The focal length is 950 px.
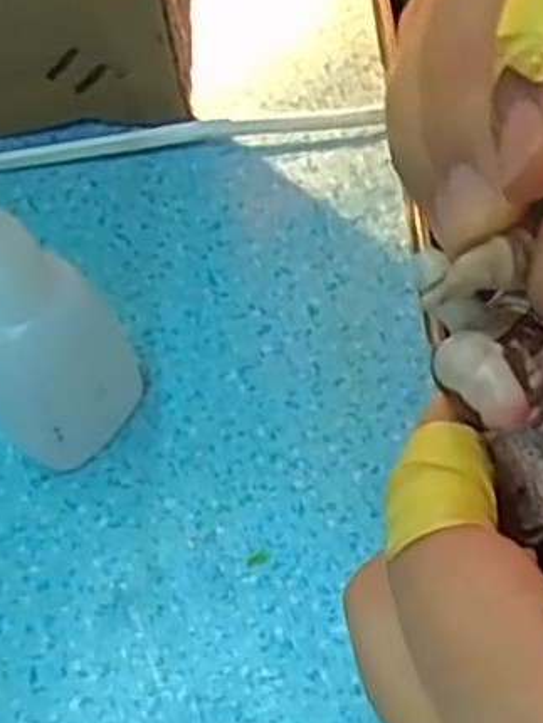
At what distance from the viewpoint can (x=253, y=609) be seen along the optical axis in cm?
20.5

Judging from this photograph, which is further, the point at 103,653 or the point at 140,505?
the point at 140,505

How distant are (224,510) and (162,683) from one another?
0.043m

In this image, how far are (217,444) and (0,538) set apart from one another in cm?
5.5

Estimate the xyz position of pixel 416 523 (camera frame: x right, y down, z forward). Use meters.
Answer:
(0.021, 0.024, 0.136)

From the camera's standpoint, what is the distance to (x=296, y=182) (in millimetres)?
280

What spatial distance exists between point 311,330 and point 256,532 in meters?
0.059

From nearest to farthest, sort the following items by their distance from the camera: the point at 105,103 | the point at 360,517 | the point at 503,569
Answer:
the point at 503,569
the point at 360,517
the point at 105,103

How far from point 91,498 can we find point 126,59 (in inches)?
4.93

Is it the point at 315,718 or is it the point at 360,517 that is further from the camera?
the point at 360,517

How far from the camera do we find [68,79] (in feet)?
0.936

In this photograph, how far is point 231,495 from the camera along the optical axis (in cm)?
22.3

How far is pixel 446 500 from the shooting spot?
5.43 inches

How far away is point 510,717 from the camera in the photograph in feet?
0.367

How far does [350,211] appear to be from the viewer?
27.1 cm

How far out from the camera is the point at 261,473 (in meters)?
0.226

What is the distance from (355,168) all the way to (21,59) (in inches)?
3.73

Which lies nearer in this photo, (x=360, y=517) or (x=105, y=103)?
(x=360, y=517)

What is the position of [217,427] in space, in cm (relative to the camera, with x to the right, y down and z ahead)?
(-1.3, 1.7, 23.3)

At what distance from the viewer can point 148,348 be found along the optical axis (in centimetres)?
25.0

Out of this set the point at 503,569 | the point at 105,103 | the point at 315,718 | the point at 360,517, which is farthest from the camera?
the point at 105,103

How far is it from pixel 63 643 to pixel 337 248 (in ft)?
0.414

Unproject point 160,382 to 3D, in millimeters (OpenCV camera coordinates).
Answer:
(-28, 6, 243)
